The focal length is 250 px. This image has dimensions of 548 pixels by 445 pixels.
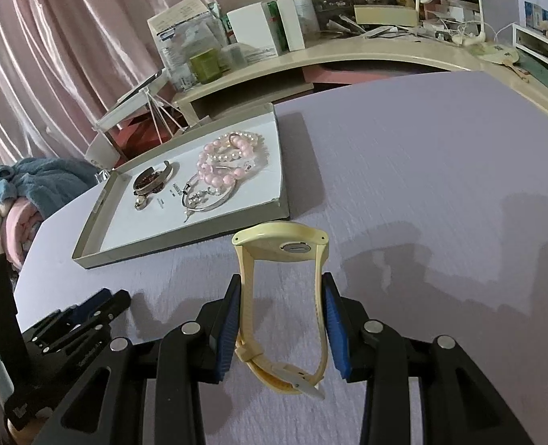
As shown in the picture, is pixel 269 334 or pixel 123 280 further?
pixel 123 280

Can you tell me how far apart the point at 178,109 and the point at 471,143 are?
2.252ft

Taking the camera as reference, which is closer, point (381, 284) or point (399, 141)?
point (381, 284)

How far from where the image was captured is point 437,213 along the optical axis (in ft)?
0.55

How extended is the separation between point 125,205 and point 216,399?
0.995 ft

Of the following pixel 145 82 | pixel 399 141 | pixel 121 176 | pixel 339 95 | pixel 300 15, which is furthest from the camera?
pixel 300 15

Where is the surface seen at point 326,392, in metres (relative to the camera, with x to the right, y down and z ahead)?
(0.031, 0.103, 0.121)

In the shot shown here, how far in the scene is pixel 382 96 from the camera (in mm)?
293

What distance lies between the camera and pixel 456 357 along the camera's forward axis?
0.05m

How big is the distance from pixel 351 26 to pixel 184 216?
794 millimetres

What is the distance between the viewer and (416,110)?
254 mm

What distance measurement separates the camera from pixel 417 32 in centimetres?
49.7

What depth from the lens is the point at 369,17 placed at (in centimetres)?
56.1

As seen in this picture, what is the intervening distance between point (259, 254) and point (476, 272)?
0.15 m

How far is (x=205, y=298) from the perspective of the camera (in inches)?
7.42

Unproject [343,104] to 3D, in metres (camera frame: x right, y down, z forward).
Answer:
(0.095, -0.163, 0.304)

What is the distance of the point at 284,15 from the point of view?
526 mm

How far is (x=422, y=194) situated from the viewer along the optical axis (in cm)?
18.2

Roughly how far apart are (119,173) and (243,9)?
0.56 meters

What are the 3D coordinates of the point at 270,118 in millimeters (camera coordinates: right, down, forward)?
(-6, -143, 319)

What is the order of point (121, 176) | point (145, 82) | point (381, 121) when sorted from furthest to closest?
point (145, 82) > point (121, 176) > point (381, 121)

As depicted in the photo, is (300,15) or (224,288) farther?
(300,15)

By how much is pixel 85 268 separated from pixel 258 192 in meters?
0.27
